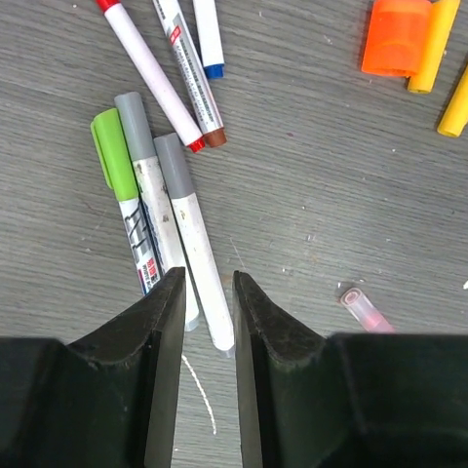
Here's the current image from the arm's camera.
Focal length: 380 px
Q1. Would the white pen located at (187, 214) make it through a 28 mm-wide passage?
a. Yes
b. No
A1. a

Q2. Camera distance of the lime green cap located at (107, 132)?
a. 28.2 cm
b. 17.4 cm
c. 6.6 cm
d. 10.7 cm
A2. b

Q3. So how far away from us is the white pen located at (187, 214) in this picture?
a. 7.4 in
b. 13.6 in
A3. a

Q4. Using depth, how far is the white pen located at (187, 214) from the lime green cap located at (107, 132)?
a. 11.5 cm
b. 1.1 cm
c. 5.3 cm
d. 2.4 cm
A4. c

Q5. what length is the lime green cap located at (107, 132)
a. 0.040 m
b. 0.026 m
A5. a

